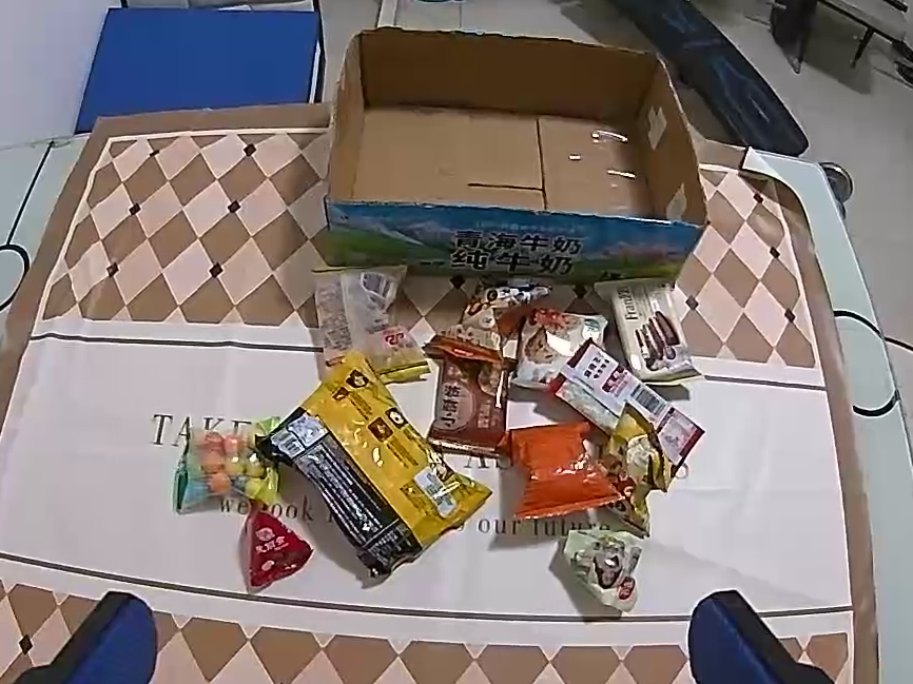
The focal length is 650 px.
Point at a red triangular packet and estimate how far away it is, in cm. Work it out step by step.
Position in the image: (272, 547)
Opposite edges: (241, 533), (289, 576)
Apparent size = sqrt((289 - 241)^2 + (576 - 533)^2) = 64 px
True size ≈ 5.0 cm
Depth = focal length * true size / apparent size = 650 * 5.0 / 64 = 50.8 cm
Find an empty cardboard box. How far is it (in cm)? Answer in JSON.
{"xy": [512, 155], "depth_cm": 66.2}
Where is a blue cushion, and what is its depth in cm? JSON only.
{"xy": [207, 60], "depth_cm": 98.8}
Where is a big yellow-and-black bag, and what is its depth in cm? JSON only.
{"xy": [381, 471], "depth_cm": 49.2}
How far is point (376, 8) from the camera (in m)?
1.876
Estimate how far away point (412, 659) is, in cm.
46.8
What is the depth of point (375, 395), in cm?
51.8
